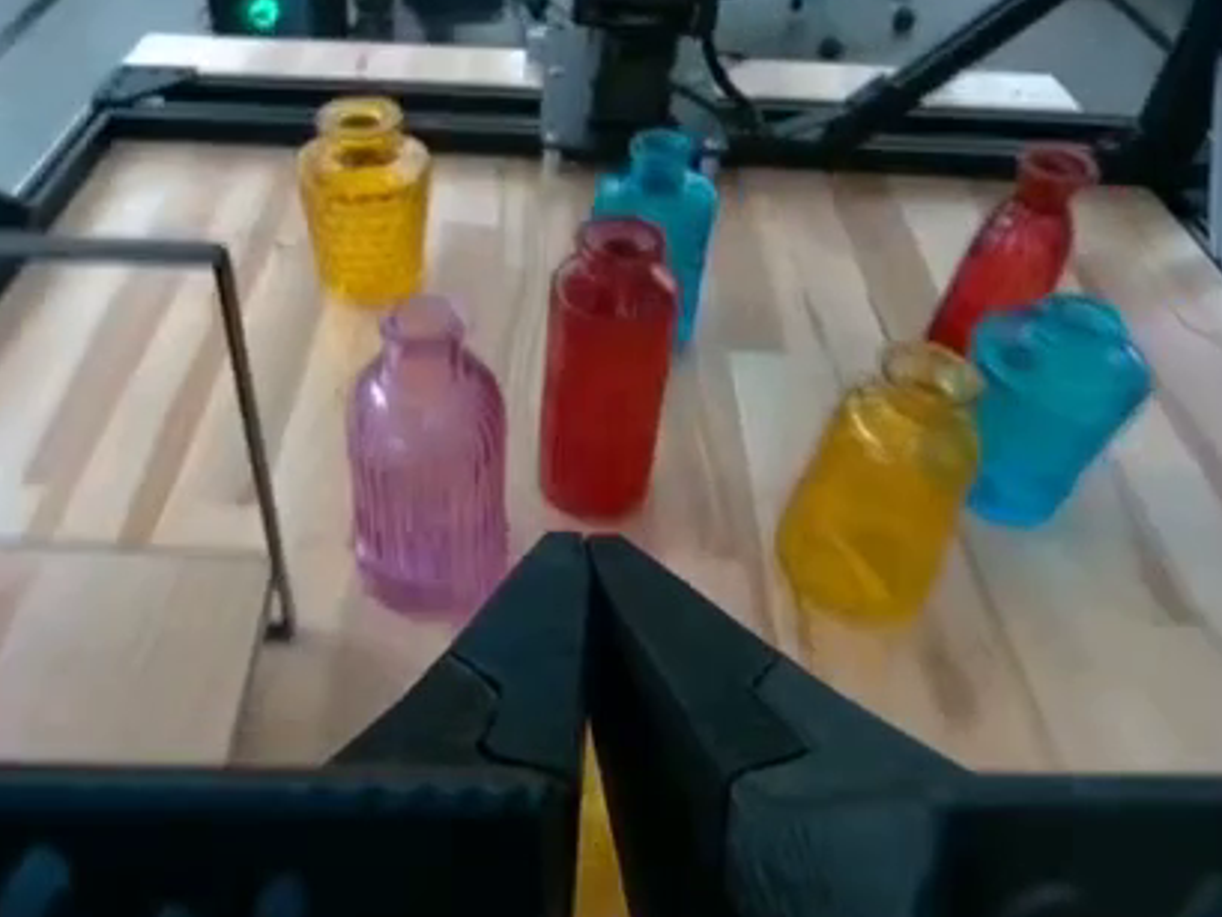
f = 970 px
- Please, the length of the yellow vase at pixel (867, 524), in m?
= 0.116
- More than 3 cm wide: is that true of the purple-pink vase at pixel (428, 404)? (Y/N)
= Y
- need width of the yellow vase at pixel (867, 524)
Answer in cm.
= 5.6
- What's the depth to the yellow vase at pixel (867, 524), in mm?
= 368
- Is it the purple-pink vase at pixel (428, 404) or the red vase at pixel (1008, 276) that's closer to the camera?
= purple-pink vase
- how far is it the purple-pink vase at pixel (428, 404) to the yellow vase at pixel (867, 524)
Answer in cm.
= 17.3
